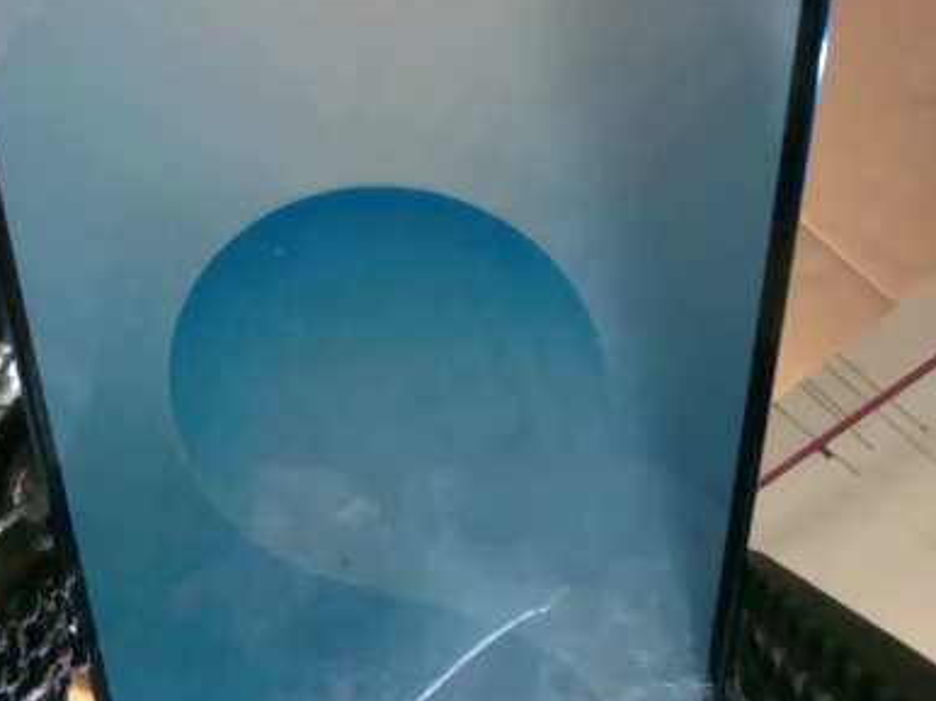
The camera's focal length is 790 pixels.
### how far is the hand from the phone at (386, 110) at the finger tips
0.057 meters

